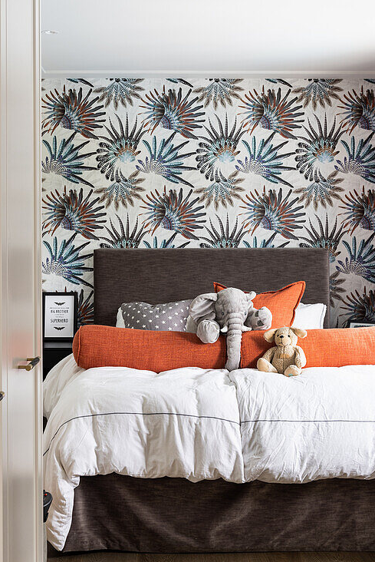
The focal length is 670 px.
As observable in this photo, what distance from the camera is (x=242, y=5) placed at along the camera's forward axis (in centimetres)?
357

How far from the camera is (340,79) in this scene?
5041mm

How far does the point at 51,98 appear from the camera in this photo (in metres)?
5.00

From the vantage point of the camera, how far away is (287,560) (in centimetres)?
275

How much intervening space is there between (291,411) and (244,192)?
2599mm

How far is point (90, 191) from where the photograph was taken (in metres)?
5.01

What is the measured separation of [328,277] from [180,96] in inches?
68.8

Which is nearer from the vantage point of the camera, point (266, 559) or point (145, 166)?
point (266, 559)

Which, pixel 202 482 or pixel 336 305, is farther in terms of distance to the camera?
pixel 336 305

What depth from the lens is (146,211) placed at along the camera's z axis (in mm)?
5027

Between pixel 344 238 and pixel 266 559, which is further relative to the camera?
pixel 344 238

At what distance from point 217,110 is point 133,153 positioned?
71cm

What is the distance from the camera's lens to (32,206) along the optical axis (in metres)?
1.73

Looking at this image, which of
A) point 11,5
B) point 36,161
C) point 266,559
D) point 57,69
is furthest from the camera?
point 57,69

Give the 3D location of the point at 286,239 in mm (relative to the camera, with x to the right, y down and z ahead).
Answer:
(752, -312, 5068)

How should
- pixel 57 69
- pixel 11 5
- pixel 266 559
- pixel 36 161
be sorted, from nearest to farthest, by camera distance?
pixel 11 5 < pixel 36 161 < pixel 266 559 < pixel 57 69

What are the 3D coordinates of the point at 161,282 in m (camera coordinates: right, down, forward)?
(-0.19, 0.01, 4.86)

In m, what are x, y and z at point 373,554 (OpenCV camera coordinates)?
(0.77, 1.14, 2.79)

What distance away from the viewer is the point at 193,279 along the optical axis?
4.87 metres

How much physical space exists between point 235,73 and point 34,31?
3359mm

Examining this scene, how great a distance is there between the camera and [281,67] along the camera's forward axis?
479 cm

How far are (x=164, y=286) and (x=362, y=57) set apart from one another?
211 centimetres

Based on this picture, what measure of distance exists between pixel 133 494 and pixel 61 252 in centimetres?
264
